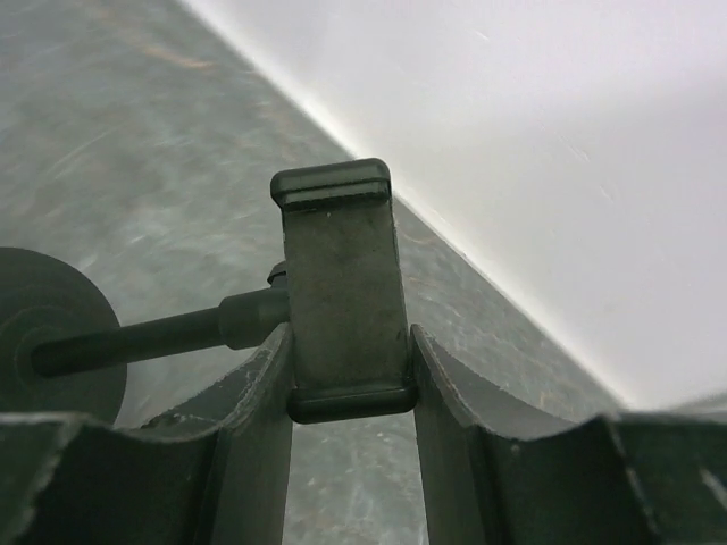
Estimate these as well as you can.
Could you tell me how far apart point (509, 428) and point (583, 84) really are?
502 millimeters
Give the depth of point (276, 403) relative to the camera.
103 millimeters
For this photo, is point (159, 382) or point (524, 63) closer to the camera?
Point (159, 382)
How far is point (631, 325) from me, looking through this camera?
609 millimeters
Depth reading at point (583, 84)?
463 millimeters
